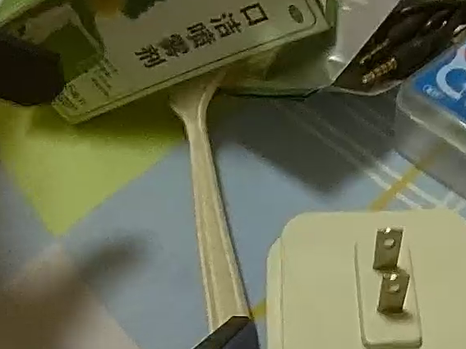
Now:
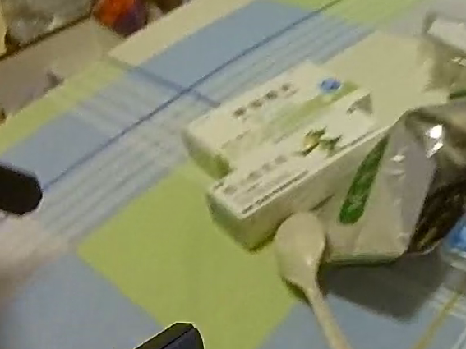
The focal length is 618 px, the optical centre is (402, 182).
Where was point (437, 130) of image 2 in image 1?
out of view
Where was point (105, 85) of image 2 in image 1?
out of view
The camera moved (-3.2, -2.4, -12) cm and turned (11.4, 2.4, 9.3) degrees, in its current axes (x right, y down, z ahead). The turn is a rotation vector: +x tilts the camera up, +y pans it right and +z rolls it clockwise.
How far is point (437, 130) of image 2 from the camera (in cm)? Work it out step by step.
Match in image 1: out of view, so can't triangulate
Depth by eye: about 38.7 cm
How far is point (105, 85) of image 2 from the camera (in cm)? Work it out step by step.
Match in image 1: out of view, so can't triangulate
Depth by eye: about 49.9 cm
